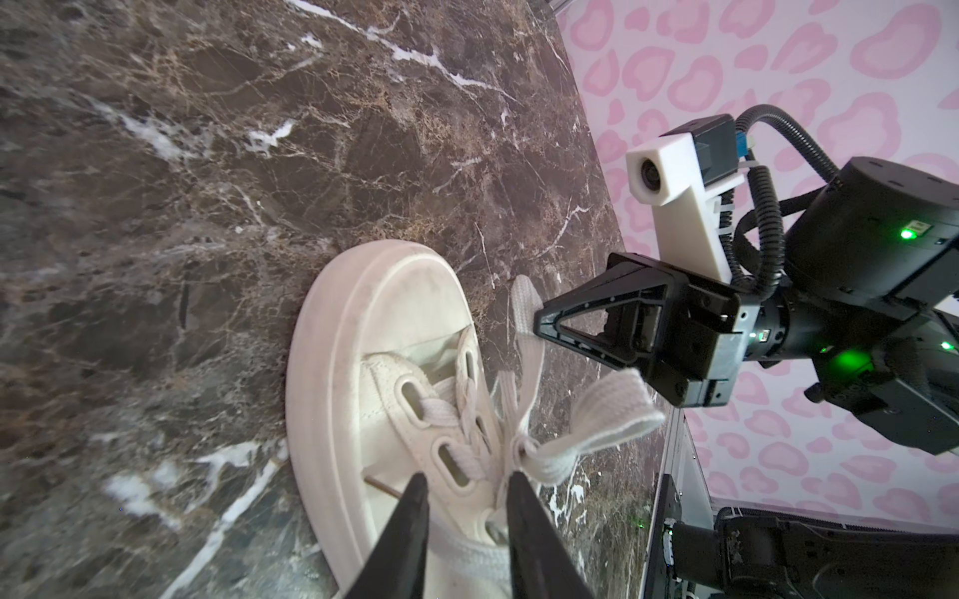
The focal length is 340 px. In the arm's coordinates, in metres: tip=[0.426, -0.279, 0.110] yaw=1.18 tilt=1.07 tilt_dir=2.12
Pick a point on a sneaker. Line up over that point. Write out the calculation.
Sneaker: pixel (391, 413)
Going straight down, the gripper lands at: (349, 471)
Offset right in the picture: about 0.012 m
Offset up in the picture: about 0.021 m
Picture right, in the arm's axes = (cos(yaw), sin(yaw)) = (cos(1.18), sin(1.18)) = (0.381, 0.925)
Picture up, in the arm's axes = (-sin(yaw), cos(yaw)) = (-0.925, 0.381)
Move = offset right * picture right + offset up * picture up = 0.012 * (0.381, 0.925) + 0.021 * (-0.925, 0.381) = (-0.015, 0.019) m
New position = tip + move = (0.426, -0.279) + (-0.015, 0.019) = (0.411, -0.260) m
Distance to move = sqrt((-0.015)^2 + 0.019^2) = 0.024 m
Lined up to begin with (within 0.02 m)? 0.024 >= 0.02, so no
